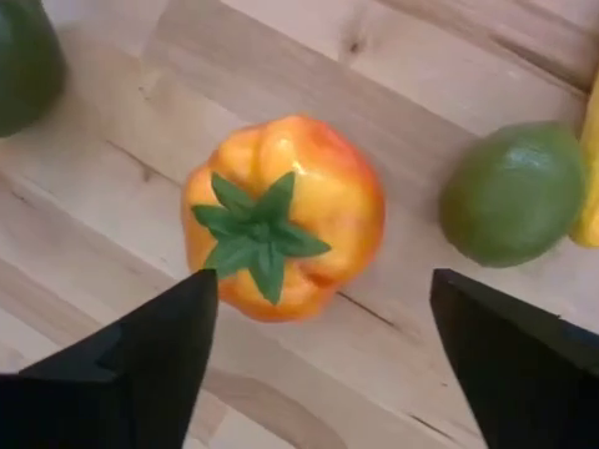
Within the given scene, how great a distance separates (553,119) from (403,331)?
116 millimetres

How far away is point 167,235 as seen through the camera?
21.1cm

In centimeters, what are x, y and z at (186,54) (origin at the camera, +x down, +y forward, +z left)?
(-8.4, 19.9, 5.6)

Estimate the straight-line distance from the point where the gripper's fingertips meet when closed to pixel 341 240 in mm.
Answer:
33

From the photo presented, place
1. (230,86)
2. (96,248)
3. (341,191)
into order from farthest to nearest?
(96,248) → (230,86) → (341,191)

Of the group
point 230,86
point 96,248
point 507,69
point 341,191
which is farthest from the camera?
point 96,248

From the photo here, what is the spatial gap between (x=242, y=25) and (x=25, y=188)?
5.89 inches

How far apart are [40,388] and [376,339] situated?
0.173 metres

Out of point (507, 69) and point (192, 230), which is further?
point (507, 69)

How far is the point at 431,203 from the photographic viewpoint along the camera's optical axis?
0.614 ft

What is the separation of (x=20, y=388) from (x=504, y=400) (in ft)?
0.258

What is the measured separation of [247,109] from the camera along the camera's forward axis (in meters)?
0.197

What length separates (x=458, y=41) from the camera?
0.177 metres

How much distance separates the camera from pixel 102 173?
214 millimetres

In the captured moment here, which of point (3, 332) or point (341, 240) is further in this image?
point (3, 332)

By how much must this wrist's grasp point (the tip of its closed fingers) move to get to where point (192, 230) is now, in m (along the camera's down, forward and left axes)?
(-0.016, 0.042, 0.049)

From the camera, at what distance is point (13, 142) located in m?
0.221

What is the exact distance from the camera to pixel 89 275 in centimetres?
22.2

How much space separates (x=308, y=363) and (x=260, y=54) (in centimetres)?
15.4

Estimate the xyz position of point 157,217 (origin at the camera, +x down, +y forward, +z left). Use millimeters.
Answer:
(-4, 211, 74)

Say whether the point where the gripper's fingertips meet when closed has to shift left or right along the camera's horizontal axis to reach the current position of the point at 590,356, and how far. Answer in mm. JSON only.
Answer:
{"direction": "right", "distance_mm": 35}

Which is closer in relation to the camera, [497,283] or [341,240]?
[341,240]

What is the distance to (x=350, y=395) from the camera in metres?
0.204

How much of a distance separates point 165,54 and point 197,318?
16.1 cm

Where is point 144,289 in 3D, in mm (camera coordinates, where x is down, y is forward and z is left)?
(35, 217, 83)

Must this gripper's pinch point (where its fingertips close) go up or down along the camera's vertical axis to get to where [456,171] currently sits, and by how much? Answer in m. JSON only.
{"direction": "up", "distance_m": 0.040}

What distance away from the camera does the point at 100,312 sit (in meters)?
0.223
